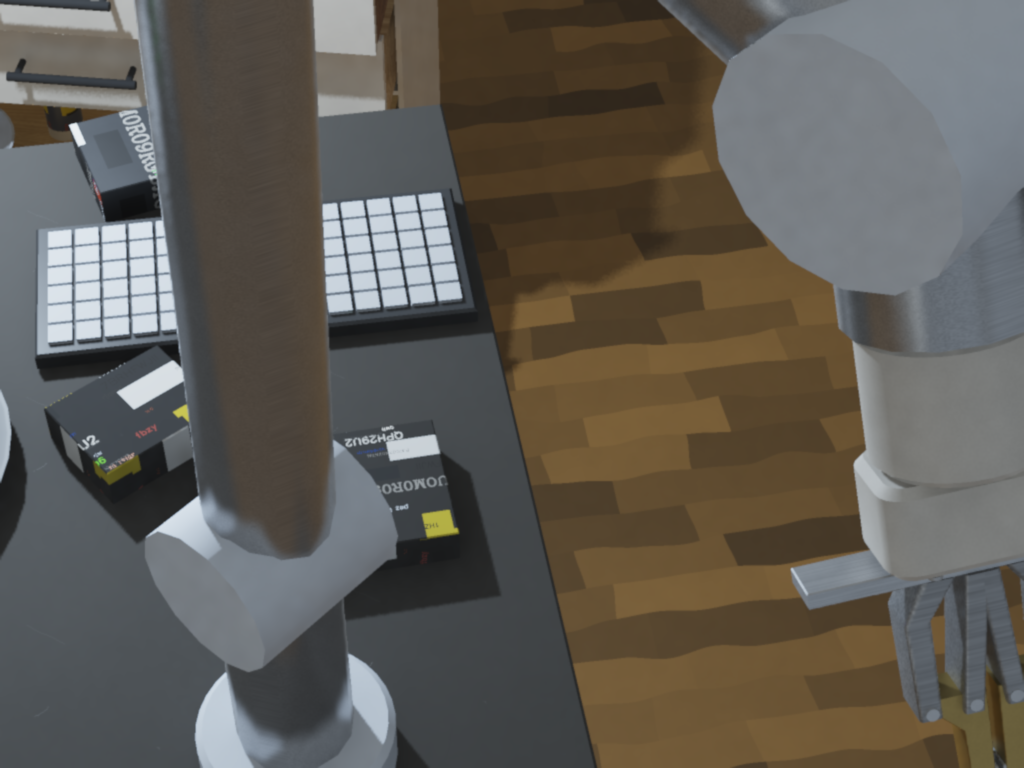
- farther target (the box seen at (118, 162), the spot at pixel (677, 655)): the spot at pixel (677, 655)
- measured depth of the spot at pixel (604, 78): 300 cm
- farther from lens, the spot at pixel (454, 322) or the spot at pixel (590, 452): the spot at pixel (590, 452)
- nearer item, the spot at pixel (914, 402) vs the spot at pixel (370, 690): the spot at pixel (914, 402)
